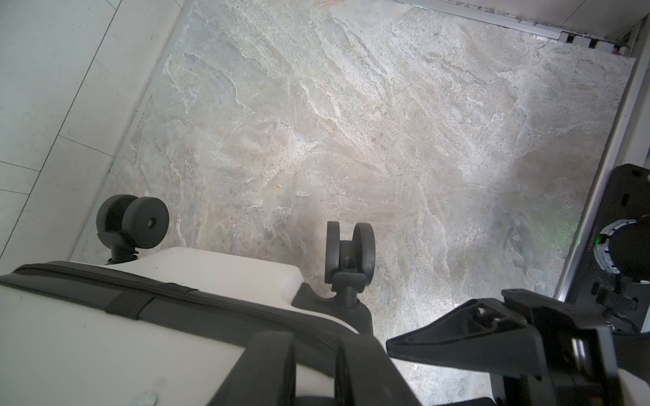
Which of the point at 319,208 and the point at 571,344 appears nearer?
the point at 571,344

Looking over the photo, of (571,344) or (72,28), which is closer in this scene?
(571,344)

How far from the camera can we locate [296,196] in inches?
13.92

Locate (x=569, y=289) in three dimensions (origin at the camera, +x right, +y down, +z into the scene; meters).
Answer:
(0.321, 0.095, 0.289)

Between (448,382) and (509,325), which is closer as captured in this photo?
(509,325)

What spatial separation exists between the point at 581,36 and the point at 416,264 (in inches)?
15.69

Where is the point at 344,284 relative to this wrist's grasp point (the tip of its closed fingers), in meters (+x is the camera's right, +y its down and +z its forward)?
(0.022, 0.010, 0.099)

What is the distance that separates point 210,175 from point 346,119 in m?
0.237

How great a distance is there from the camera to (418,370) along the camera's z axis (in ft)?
0.990

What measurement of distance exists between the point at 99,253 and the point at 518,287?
2.112 ft

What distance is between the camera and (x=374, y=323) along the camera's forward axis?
1.041ft

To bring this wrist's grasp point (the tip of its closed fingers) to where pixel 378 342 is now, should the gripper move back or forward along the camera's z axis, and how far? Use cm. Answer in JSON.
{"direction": "back", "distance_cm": 2.3}

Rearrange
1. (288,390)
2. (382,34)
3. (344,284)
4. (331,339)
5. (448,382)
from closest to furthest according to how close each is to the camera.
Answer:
(288,390) → (331,339) → (344,284) → (448,382) → (382,34)

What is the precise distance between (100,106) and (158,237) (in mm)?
297

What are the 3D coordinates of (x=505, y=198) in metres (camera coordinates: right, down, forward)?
(0.260, -0.015, 0.315)

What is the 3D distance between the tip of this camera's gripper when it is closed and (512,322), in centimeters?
10.6

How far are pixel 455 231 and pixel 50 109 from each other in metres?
0.612

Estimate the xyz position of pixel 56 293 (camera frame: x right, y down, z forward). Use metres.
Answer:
(-0.173, 0.052, 0.149)

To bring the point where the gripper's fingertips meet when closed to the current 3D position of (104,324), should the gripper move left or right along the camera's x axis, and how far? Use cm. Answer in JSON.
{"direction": "left", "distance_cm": 12.4}

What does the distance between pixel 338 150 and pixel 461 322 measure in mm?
270

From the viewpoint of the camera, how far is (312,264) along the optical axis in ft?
1.109

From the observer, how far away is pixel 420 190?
0.330 m

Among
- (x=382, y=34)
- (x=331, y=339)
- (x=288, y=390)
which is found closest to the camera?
(x=288, y=390)

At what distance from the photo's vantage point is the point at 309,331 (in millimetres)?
111

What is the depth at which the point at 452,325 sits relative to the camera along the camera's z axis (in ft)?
0.450

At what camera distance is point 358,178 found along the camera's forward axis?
344 millimetres

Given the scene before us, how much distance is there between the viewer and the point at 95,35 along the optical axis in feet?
1.134
